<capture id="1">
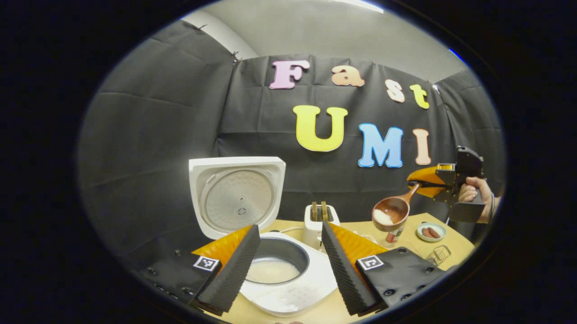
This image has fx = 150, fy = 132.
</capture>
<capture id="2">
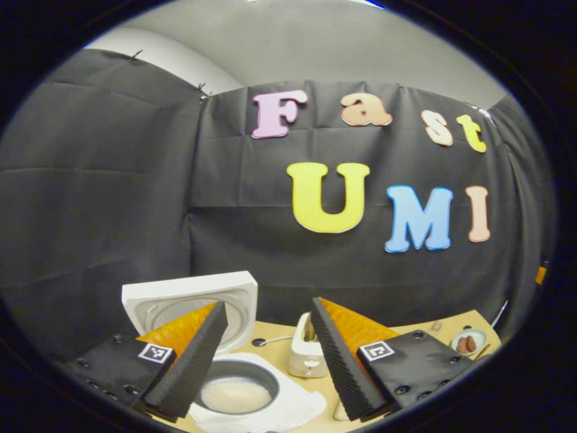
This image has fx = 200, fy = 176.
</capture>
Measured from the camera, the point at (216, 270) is eighty-five centimetres away.
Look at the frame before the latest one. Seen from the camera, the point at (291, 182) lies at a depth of eighty-eight centimetres.
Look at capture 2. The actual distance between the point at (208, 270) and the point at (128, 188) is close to fifty-eight centimetres.
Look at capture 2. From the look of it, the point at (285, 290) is eighty centimetres from the camera.
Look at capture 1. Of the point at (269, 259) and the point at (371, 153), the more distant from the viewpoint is the point at (371, 153).
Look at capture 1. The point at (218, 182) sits twenty-eight centimetres from the camera.
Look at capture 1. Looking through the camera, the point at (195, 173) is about twenty-three centimetres away.
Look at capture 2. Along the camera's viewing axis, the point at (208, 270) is eighty-five centimetres out.
